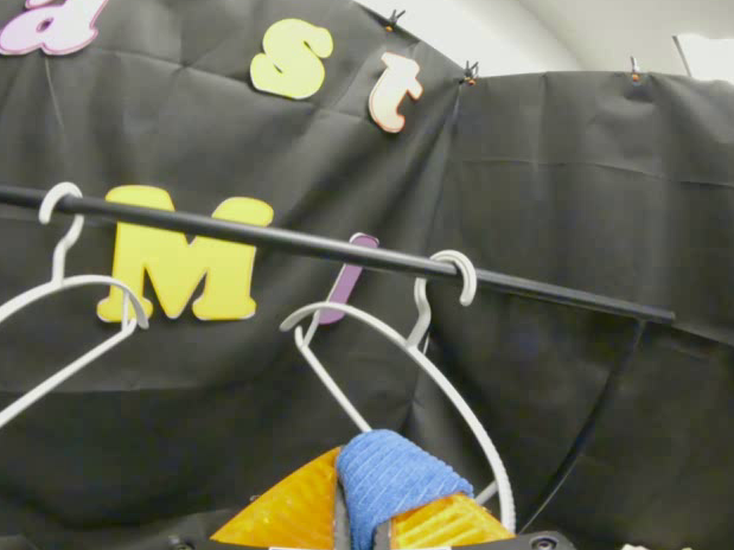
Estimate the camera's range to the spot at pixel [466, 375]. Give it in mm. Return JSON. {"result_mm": 950}
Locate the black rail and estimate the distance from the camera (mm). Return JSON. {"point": [273, 235], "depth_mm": 242}
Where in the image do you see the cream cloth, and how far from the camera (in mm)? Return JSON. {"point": null, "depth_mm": null}
